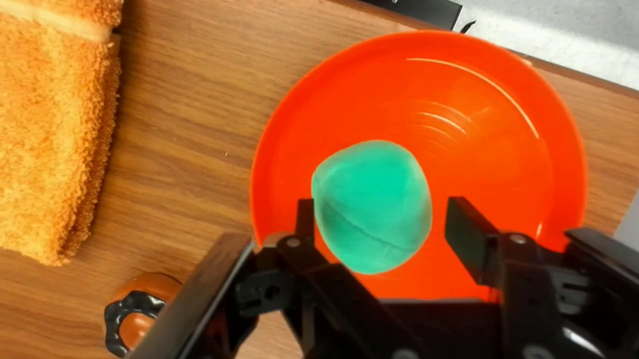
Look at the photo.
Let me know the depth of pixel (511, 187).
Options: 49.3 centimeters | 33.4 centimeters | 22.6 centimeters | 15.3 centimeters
22.6 centimeters
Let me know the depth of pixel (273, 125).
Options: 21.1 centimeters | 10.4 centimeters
21.1 centimeters
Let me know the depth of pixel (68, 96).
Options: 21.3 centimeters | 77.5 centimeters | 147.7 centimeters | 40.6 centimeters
21.3 centimeters
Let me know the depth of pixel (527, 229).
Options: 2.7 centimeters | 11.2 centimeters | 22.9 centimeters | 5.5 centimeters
22.9 centimeters
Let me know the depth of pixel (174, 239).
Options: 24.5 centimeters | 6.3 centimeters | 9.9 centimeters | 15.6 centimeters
24.5 centimeters
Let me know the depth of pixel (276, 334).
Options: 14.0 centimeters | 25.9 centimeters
25.9 centimeters
